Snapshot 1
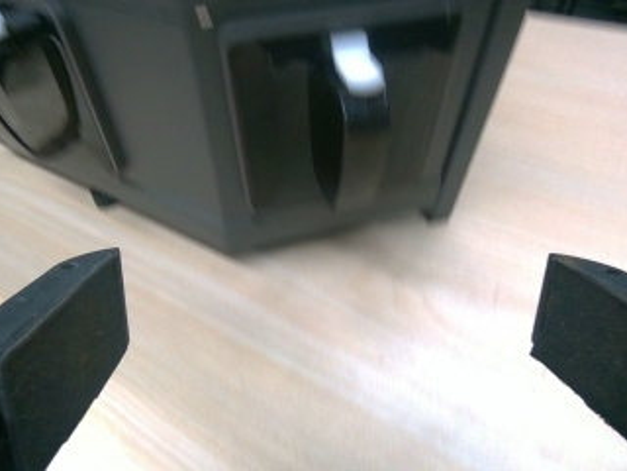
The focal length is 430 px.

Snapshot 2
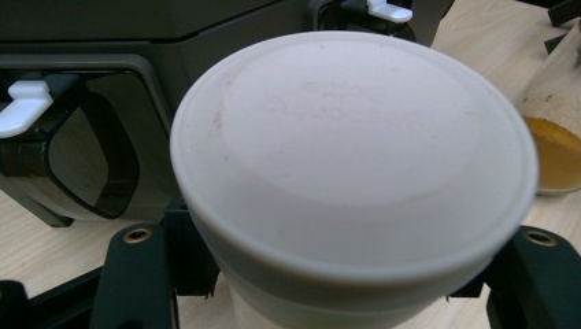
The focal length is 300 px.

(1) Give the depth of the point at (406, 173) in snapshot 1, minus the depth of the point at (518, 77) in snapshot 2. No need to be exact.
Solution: -10 cm.
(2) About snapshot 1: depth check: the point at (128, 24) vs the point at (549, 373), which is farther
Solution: The point at (549, 373).
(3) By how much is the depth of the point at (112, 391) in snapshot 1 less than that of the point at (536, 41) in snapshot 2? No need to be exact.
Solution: 19 cm.
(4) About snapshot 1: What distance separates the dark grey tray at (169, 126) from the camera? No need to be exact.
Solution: 19 cm.
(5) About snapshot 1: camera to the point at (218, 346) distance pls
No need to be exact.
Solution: 20 cm.
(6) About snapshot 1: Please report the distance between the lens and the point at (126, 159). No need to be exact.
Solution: 22 cm.
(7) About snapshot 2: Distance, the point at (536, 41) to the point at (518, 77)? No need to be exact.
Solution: 10 cm.
